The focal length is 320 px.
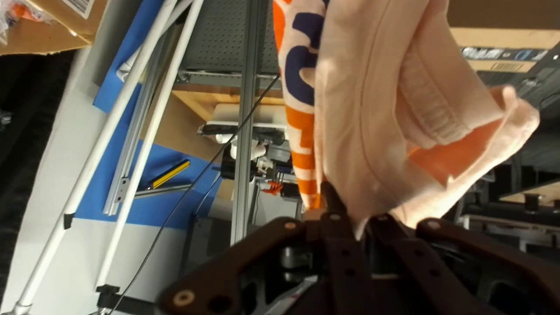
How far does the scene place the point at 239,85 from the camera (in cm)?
116.3

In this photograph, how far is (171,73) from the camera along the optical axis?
121.1 cm

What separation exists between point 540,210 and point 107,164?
4.192 m

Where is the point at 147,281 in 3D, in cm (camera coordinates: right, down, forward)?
(-74.8, 68.7, 179.7)

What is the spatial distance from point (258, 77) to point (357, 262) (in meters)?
1.094

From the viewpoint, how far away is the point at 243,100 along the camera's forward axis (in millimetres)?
1106

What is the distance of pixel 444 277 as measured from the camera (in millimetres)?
87

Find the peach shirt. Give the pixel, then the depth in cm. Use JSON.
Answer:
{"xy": [372, 109], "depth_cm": 13.6}

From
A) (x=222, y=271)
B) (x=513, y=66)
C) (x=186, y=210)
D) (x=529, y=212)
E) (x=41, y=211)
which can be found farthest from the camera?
(x=529, y=212)

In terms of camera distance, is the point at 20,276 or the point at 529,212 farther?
the point at 529,212

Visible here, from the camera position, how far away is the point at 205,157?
1694 mm

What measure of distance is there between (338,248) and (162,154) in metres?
1.639

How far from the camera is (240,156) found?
1.087 metres

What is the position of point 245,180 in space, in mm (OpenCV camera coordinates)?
(-122, 73, 1082)

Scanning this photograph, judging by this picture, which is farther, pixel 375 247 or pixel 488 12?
pixel 488 12

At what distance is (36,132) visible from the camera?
782 mm

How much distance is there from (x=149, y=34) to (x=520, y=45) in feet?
3.549

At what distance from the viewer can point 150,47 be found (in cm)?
103.0
